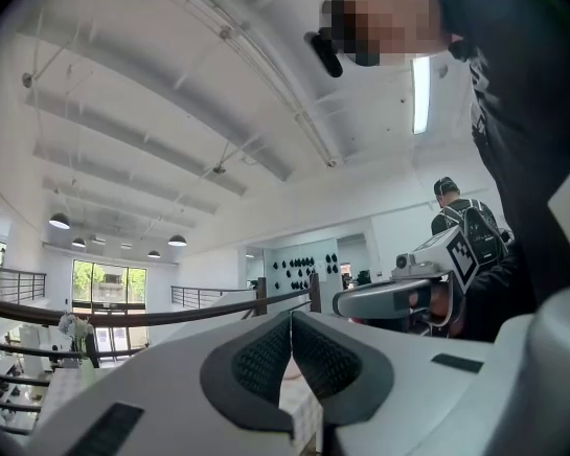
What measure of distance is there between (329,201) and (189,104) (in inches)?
117.04

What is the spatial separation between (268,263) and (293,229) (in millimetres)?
2914

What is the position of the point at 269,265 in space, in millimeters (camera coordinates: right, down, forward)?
(-603, 1411, 5901)

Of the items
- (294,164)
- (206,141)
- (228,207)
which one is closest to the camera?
(206,141)

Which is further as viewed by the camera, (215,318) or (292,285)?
(292,285)

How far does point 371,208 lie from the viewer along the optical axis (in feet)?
8.58

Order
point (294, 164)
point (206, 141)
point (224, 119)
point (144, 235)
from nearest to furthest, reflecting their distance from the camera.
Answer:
point (224, 119), point (206, 141), point (294, 164), point (144, 235)

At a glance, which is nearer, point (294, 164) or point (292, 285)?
point (294, 164)

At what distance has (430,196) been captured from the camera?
2.07 m

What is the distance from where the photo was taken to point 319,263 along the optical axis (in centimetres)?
494.7

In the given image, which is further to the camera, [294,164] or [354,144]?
[294,164]

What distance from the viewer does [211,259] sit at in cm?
516.5

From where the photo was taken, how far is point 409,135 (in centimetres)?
225.9

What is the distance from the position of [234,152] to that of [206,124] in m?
0.69

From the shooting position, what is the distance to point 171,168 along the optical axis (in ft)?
10.60

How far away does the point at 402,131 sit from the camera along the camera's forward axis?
225.7 centimetres

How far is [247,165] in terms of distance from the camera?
3.51 metres

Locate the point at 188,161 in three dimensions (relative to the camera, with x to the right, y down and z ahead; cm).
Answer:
(-219.5, -153.4, 320.2)

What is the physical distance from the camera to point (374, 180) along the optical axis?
8.815ft

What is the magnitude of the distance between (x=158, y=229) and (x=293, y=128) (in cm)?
645.3

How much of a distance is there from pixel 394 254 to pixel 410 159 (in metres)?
1.81

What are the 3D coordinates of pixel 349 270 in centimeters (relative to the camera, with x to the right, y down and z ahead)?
(302.1, 196.5, 688.7)

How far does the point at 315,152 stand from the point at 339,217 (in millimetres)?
1430
